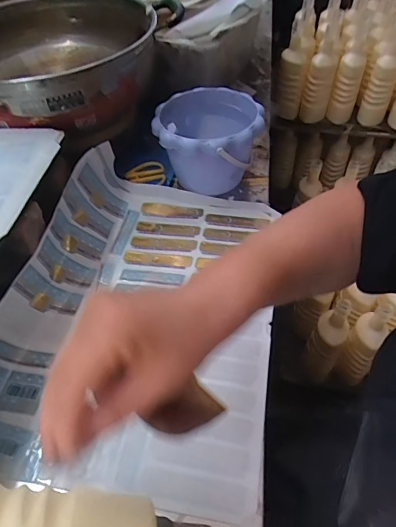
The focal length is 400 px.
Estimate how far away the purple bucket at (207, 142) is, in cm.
60.1
